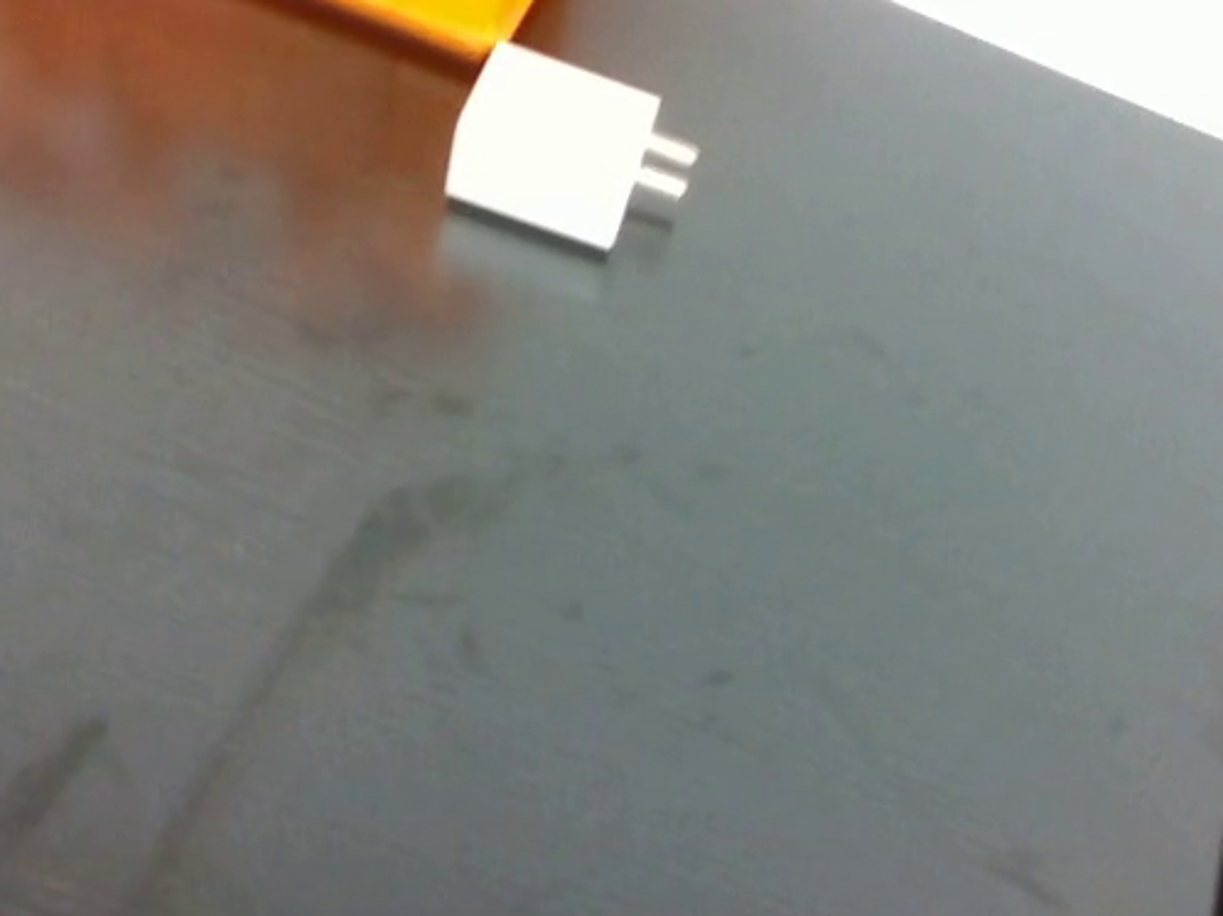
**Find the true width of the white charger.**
Probably around 0.050 meters.

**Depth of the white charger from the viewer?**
Depth: 0.445 meters.

